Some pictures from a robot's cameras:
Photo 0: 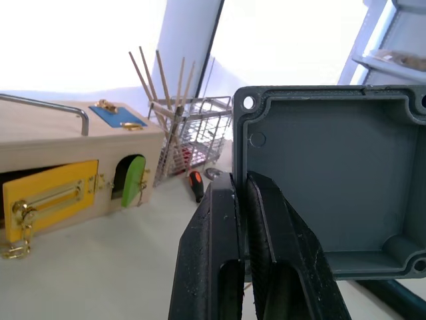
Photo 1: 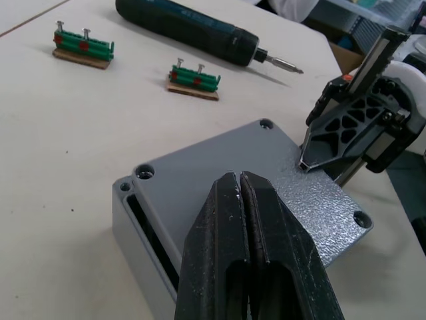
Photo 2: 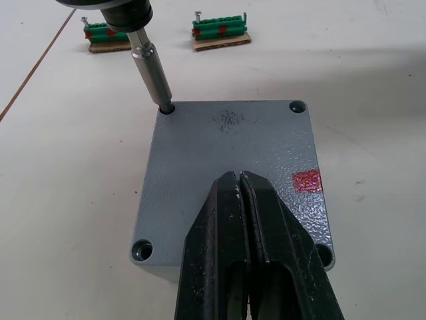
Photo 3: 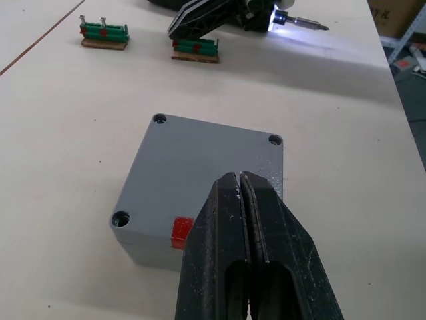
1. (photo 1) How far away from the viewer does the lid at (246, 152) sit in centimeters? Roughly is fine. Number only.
13
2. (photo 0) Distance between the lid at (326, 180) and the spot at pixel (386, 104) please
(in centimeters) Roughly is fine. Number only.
4
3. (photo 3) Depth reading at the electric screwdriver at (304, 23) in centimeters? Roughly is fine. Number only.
32
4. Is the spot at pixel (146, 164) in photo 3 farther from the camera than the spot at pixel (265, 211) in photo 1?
yes
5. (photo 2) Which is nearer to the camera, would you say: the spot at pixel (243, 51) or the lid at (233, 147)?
lid at (233, 147)
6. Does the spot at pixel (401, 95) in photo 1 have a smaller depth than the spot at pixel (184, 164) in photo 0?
yes
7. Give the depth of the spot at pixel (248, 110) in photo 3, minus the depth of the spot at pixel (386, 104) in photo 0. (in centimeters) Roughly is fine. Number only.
14
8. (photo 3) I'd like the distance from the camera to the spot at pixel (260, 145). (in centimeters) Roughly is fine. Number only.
14
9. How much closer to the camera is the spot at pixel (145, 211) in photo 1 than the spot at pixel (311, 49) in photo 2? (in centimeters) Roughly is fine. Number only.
13
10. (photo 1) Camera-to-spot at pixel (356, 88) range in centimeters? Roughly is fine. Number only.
15
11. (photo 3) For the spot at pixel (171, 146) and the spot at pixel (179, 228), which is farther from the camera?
spot at pixel (171, 146)
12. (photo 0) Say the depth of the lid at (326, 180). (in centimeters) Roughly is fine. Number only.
11
